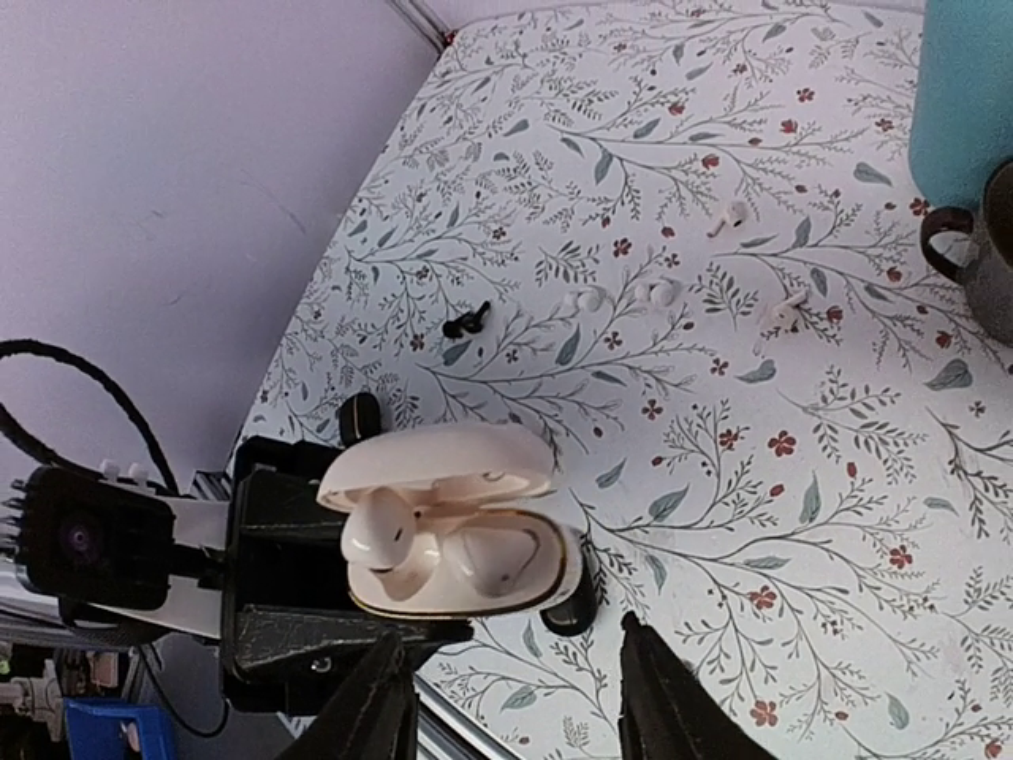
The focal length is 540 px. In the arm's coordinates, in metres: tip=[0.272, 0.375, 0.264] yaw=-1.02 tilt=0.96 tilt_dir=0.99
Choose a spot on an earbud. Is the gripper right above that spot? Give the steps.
Earbud: at (377, 534)
Going straight down, the gripper lands at: (730, 595)
Error right in the image ~ -0.022 m
Error up in the image ~ 0.023 m
Image right, in the arm's axes = (cos(yaw), sin(yaw)) = (cos(-1.02), sin(-1.02)) = (0.523, -0.852)
Image up, in the arm's axes = (-sin(yaw), cos(yaw)) = (0.852, 0.523)
Move = error right * image right + error up * image up = -0.022 * (0.523, -0.852) + 0.023 * (0.852, 0.523) = (0.008, 0.031) m
Target = tip + move = (0.272, 0.375) + (0.008, 0.031) = (0.280, 0.406) m
Length of the move = sqrt(0.008**2 + 0.031**2) = 0.032 m
Lined up (within 0.02 m)? 0.032 >= 0.02, so no
